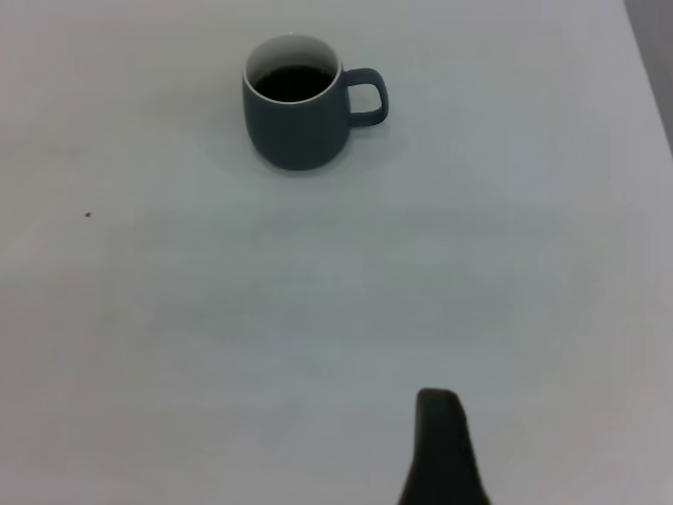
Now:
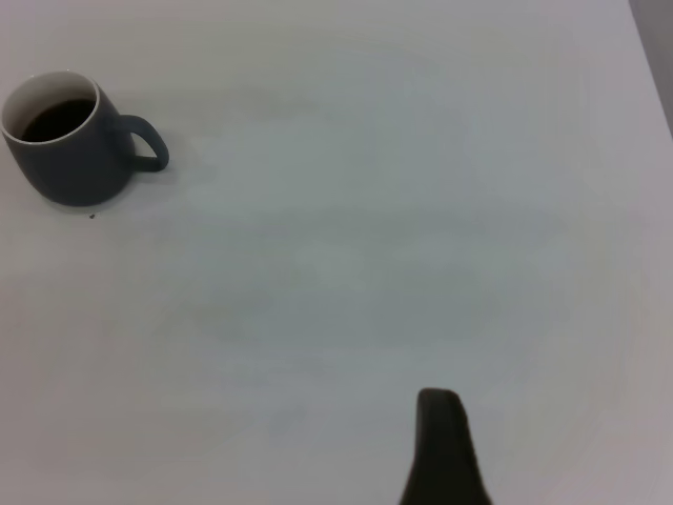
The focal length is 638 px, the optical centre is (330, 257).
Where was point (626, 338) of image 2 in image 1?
[621, 341]
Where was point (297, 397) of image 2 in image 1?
[292, 397]
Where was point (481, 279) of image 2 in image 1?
[477, 281]
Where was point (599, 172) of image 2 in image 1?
[596, 175]
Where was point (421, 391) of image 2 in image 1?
[420, 392]
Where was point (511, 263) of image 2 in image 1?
[507, 265]
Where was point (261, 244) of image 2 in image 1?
[258, 245]
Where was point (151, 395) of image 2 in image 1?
[147, 394]
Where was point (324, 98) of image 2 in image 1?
hidden
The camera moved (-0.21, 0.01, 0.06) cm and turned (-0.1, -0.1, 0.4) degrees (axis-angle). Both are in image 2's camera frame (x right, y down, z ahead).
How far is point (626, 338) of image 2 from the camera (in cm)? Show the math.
Same point in image 1: (621, 341)
Lens distortion: small
Corrected for the turn = (621, 341) rotated by (0.1, 0.1, -0.4) degrees = (623, 338)
Parallax in x = 623 - 626 = -3 px, too small to triangulate
Estimated depth ≈ 49.7 cm
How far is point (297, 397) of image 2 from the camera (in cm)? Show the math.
Same point in image 1: (292, 397)
Lens distortion: small
Corrected for the turn = (292, 397) rotated by (0.1, 0.1, -0.4) degrees = (294, 396)
Parallax in x = 294 - 297 = -3 px, too small to triangulate
Estimated depth ≈ 47.7 cm
